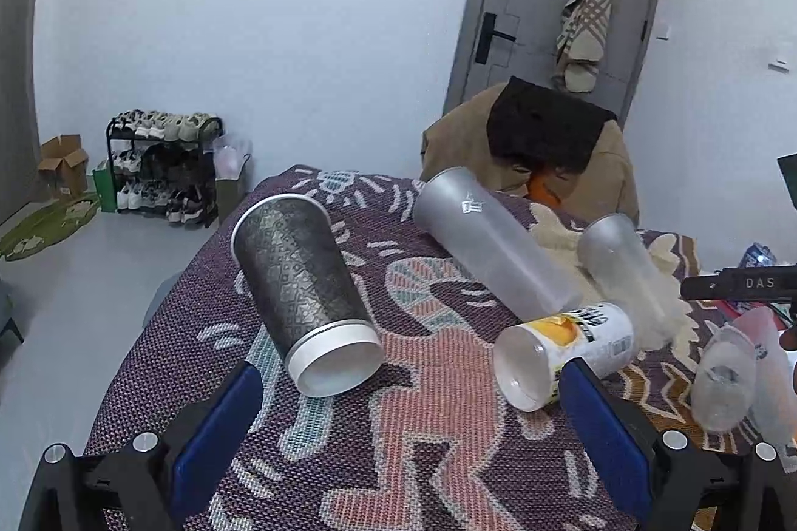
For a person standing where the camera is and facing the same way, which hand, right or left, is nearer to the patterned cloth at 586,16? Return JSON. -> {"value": "right"}
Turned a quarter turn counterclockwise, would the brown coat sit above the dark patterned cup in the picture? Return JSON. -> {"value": "yes"}
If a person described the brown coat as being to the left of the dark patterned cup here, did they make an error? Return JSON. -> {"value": "yes"}
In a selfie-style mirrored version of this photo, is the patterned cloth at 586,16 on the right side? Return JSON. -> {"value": "no"}
